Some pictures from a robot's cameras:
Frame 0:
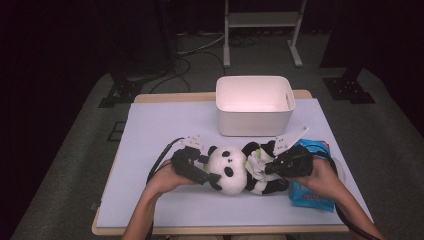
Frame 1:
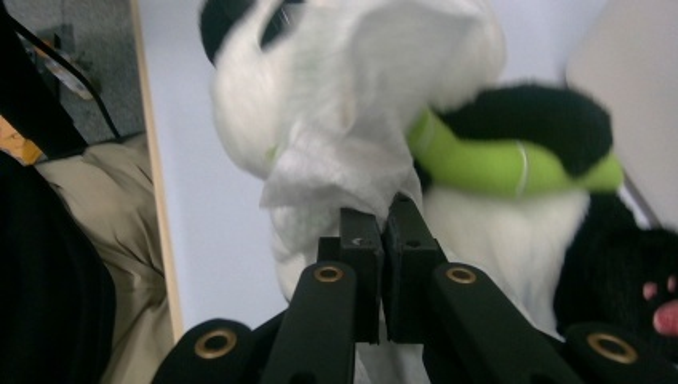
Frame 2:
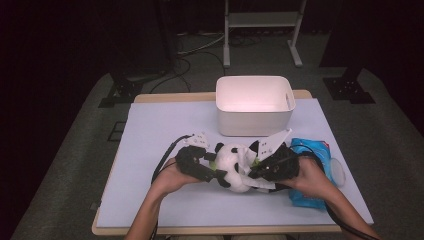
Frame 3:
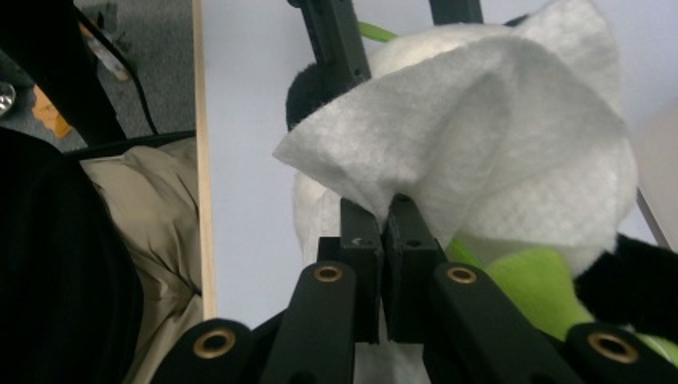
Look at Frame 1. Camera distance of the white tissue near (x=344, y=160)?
3.8 inches
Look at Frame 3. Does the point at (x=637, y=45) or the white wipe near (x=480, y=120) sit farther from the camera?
the point at (x=637, y=45)
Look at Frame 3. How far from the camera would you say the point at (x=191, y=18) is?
48.8 inches
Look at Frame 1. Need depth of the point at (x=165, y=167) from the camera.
9.9 inches
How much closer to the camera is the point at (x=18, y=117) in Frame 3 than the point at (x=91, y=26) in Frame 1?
6.7 inches
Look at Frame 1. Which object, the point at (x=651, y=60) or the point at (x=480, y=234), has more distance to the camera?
the point at (x=651, y=60)
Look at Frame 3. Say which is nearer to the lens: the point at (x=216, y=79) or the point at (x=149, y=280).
the point at (x=216, y=79)
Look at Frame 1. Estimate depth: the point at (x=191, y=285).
8.6 inches
